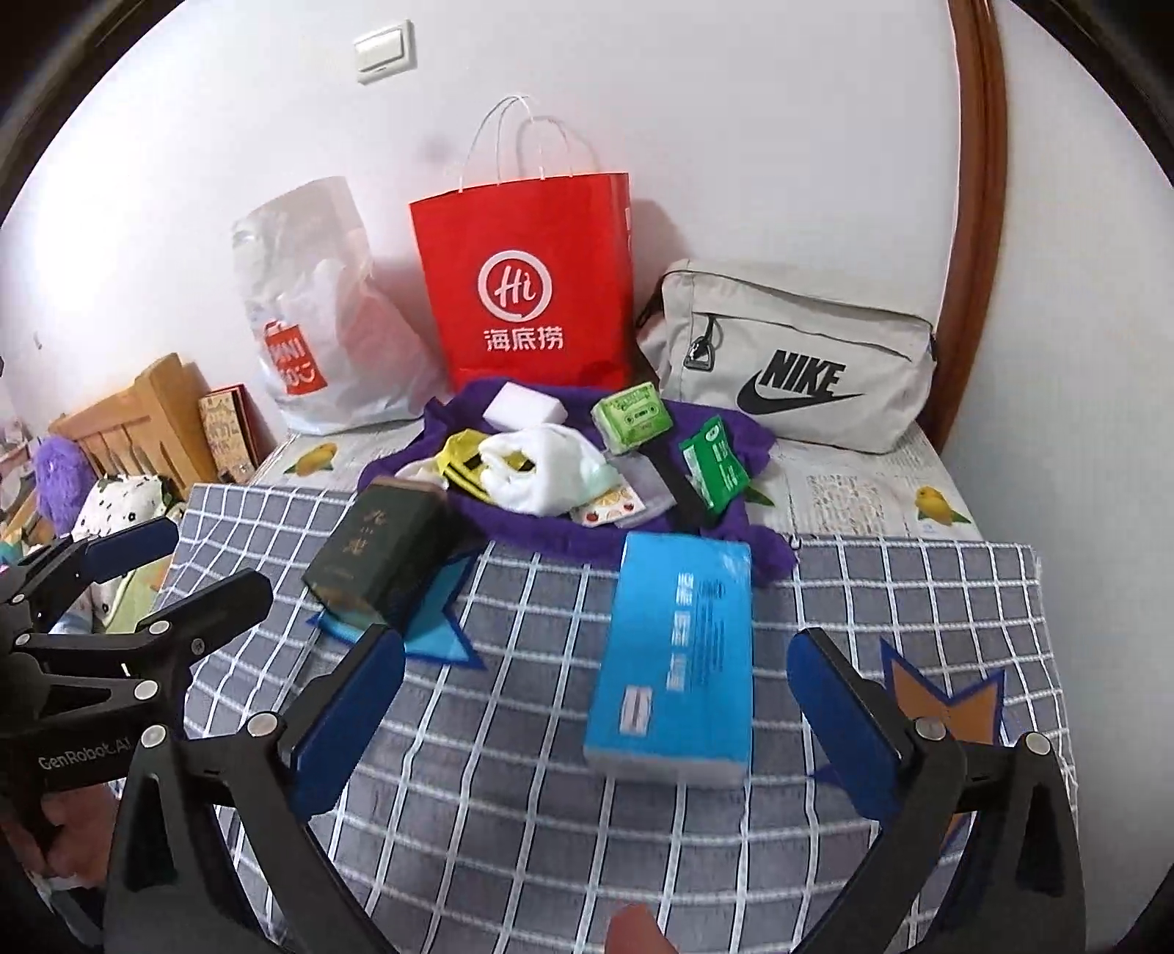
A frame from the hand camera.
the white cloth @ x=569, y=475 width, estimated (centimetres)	10.9
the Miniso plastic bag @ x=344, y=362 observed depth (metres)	0.447
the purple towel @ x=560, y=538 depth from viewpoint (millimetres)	355
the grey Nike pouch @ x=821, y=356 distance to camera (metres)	0.422
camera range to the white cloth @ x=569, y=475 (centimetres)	38.1
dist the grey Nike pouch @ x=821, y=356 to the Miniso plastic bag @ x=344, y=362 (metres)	0.531
